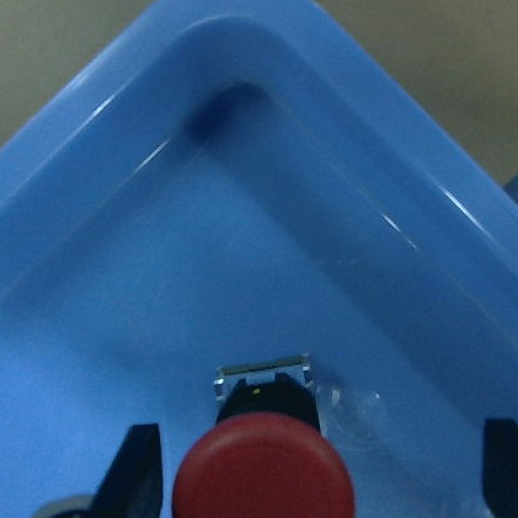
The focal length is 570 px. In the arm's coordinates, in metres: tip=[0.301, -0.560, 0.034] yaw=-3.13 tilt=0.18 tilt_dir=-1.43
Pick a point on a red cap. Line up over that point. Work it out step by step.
Red cap: pixel (263, 470)
Spot straight below the gripper: (318, 438)
Error right in the picture: about -0.013 m
Error up in the picture: about 0.006 m (as if seen from straight overhead; perspective puts the point's pixel below the landing spot)
Picture right, in the arm's axes = (cos(yaw), sin(yaw)) = (cos(-3.13), sin(-3.13)) = (-1.000, -0.012)
Picture up, in the arm's axes = (-sin(yaw), cos(yaw)) = (0.012, -1.000)
Move = error right * picture right + error up * picture up = -0.013 * (-1.000, -0.012) + 0.006 * (0.012, -1.000) = (0.013, -0.006) m
Target = tip + move = (0.301, -0.560) + (0.013, -0.006) = (0.314, -0.566) m
Distance to move = sqrt(0.013^2 + (-0.006)^2) = 0.014 m
Already lined up (within 0.02 m)? 0.014 < 0.02, so yes
